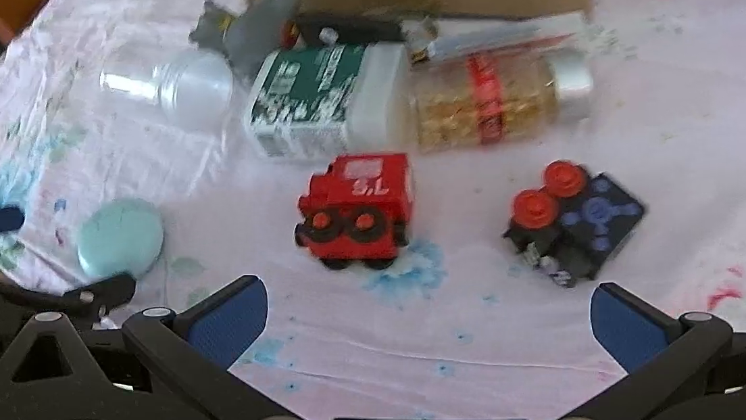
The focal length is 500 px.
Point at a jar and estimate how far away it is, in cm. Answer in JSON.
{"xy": [495, 103], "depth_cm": 23.9}
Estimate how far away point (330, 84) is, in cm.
25.2
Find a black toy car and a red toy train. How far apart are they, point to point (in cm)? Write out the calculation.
Black toy car: pixel (573, 224), depth ~ 20.8 cm
Red toy train: pixel (357, 211), depth ~ 22.4 cm
Offset across the image ~ 9.4 cm
Depth offset = 22.4 - 20.8 = 1.6 cm
Straight-line distance = sqrt(offset across the image**2 + depth offset**2) = sqrt(9.4**2 + 1.6**2) = 9.5 cm
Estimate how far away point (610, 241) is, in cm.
20.2
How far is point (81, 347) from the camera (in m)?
0.065
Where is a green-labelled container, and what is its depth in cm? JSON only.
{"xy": [326, 99], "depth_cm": 24.6}
